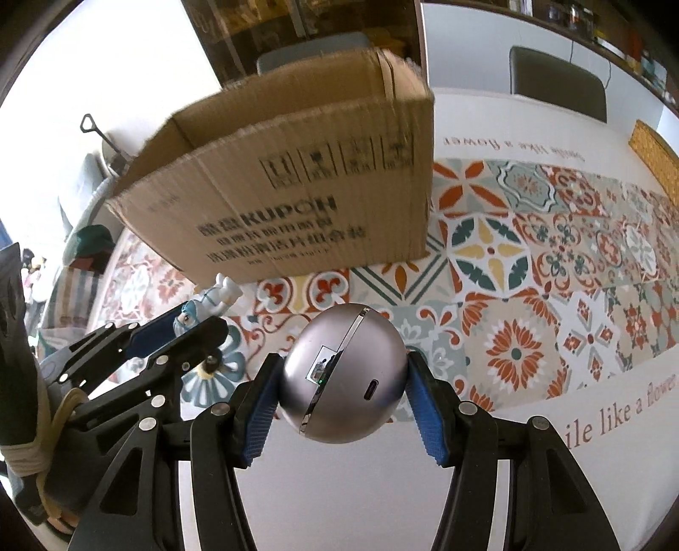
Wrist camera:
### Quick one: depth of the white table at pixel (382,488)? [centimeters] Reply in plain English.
The white table at pixel (382,488) sits about 14.9 cm away.

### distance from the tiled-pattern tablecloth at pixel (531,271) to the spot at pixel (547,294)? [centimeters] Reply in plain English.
~2.8 cm

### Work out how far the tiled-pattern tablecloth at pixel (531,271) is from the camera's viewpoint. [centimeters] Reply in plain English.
Its depth is about 20.0 cm.

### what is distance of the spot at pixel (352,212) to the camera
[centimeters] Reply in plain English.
I'd say 16.9 cm.

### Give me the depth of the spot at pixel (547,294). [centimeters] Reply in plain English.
18.6 cm or so.

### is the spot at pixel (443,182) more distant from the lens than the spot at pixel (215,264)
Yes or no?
yes

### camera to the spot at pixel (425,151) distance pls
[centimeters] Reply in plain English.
Looks like 12.5 cm.

